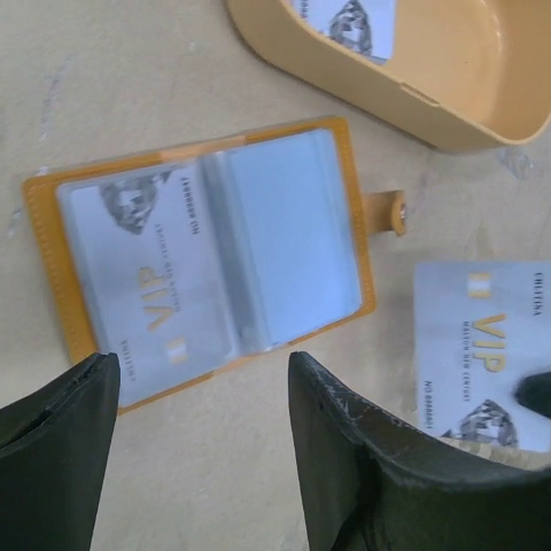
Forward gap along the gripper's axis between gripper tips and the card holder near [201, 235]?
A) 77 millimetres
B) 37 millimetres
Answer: A) 77 millimetres
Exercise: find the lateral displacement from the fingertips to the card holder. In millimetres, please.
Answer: left: 4 millimetres
